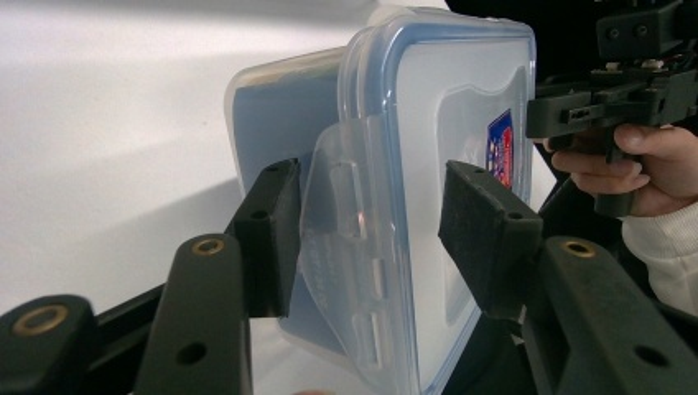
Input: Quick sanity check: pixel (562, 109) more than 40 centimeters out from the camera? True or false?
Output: False.
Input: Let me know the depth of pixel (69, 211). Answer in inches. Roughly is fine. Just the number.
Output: 5
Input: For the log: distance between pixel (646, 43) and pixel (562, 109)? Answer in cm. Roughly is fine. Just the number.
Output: 10
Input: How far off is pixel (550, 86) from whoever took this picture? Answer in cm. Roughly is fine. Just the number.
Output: 26
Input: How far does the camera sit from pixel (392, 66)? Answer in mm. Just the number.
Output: 81
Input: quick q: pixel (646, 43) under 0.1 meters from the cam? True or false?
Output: False.
